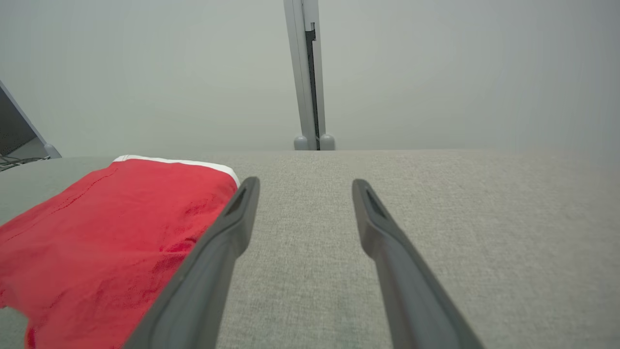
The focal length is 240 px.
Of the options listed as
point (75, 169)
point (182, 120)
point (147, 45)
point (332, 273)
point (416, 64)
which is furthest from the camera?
point (182, 120)

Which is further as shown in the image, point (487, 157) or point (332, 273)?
point (487, 157)

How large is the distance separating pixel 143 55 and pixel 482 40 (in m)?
0.76

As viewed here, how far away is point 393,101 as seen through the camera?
549 millimetres

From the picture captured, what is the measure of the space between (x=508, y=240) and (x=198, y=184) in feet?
0.87

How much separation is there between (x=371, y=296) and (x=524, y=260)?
0.390 feet

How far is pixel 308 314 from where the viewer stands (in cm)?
15.3

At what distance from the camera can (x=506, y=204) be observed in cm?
21.5

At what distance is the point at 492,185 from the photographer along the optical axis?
0.24 metres

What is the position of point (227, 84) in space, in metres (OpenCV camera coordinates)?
(-0.201, -0.215, 0.585)

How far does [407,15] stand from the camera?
453 millimetres

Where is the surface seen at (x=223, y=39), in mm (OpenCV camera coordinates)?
(-192, -296, 528)

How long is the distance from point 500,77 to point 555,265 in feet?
1.53

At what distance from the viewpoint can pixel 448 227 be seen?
0.20m

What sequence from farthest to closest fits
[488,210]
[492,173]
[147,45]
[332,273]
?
[147,45]
[492,173]
[488,210]
[332,273]

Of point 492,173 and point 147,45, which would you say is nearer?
point 492,173

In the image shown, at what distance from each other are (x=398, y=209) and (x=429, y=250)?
0.157 feet

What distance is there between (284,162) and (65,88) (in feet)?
2.66

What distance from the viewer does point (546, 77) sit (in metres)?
0.46

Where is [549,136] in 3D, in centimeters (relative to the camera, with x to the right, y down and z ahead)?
(54.7, -8.0, 51.8)

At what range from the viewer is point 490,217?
20.4 centimetres

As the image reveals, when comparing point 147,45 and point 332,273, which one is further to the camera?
point 147,45

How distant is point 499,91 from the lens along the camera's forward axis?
0.49 m
